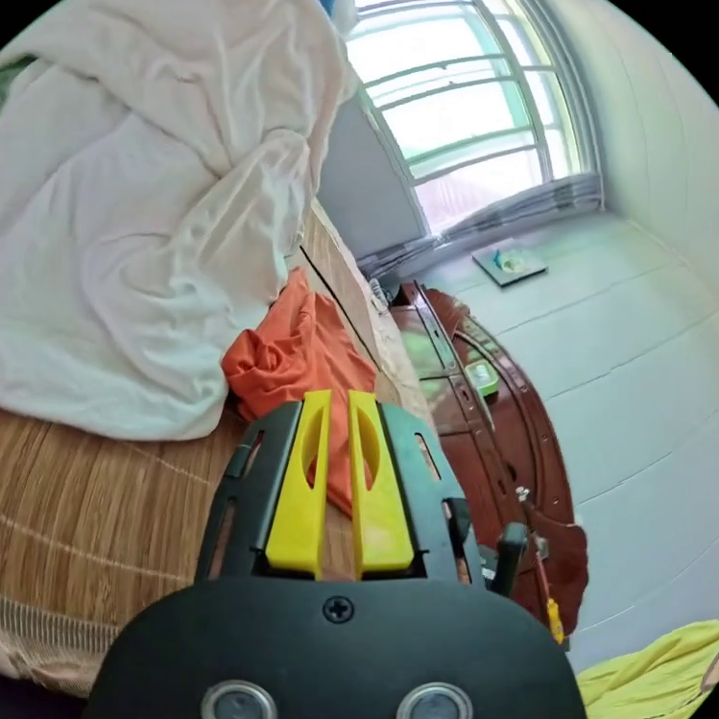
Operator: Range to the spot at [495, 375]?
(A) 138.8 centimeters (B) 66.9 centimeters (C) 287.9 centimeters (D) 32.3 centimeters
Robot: A
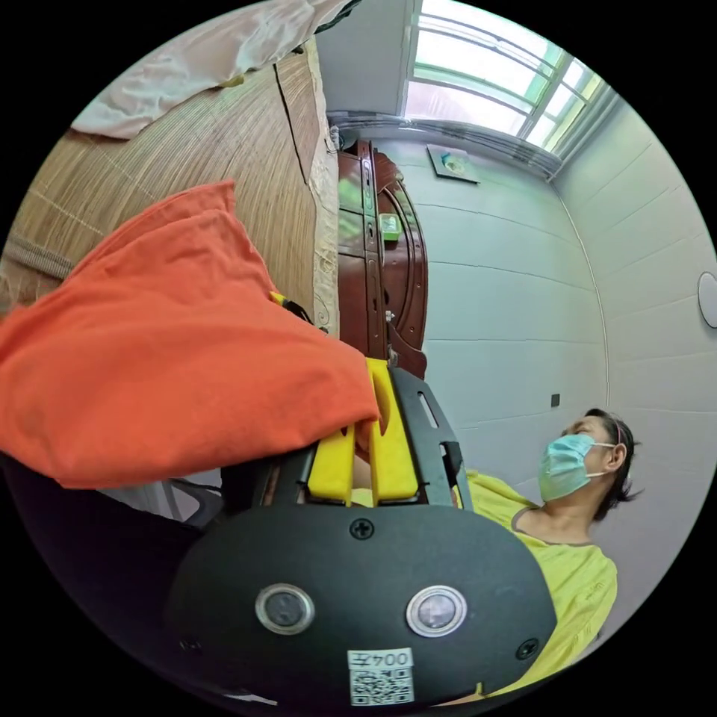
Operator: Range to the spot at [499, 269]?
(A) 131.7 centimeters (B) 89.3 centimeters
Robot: A
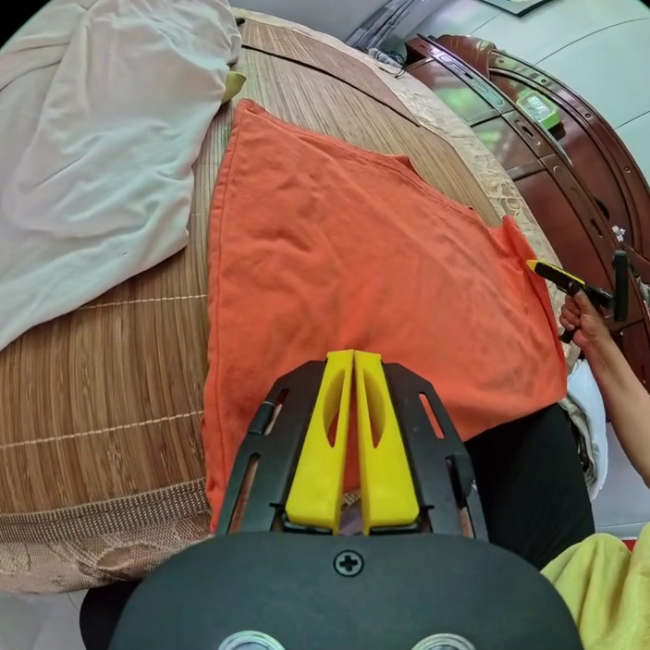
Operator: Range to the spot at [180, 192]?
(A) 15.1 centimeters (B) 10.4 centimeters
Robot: A
